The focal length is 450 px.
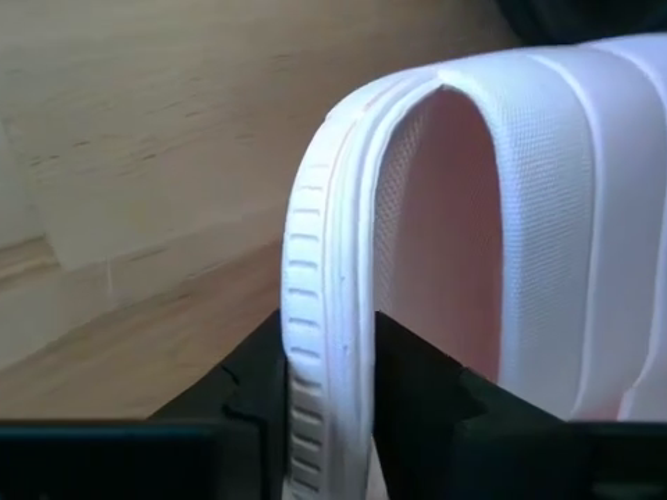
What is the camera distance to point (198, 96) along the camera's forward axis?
0.117 metres

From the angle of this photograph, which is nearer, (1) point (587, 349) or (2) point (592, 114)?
(2) point (592, 114)

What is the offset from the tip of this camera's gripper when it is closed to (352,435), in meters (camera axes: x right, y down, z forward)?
(0.003, 0.013, -0.028)

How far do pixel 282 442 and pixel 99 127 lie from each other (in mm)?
87

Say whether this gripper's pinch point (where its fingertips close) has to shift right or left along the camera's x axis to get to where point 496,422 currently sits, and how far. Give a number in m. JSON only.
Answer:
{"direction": "right", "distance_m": 0.021}

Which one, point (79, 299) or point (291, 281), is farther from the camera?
point (79, 299)

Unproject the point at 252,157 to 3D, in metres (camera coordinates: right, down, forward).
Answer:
(-0.024, -0.027, 0.129)

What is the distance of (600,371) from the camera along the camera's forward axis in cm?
15.4

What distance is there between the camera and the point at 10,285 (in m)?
0.105

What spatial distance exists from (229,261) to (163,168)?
34 mm

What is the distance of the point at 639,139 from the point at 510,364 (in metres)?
0.071

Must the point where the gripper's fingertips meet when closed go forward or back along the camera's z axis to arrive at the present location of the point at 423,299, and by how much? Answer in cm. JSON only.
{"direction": "forward", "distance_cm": 2.8}

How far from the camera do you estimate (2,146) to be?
3.84 inches

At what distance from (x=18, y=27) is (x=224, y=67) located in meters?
0.048

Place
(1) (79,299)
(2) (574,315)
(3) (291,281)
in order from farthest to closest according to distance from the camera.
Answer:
(2) (574,315)
(1) (79,299)
(3) (291,281)

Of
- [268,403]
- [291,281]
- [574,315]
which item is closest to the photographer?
[268,403]

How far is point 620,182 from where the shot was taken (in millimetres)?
130

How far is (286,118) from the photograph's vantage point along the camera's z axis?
0.132 metres

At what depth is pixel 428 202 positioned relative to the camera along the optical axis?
0.128 meters

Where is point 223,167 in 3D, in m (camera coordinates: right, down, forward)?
(-0.031, -0.023, 0.126)

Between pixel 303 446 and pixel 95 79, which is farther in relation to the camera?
pixel 95 79

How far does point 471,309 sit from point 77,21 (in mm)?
129

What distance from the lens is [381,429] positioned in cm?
8.5

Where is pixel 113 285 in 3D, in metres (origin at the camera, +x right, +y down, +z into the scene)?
(-0.060, 0.010, 0.118)

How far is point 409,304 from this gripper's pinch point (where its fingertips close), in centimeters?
3.4

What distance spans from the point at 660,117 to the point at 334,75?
3.68 inches

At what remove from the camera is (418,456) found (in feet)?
0.227
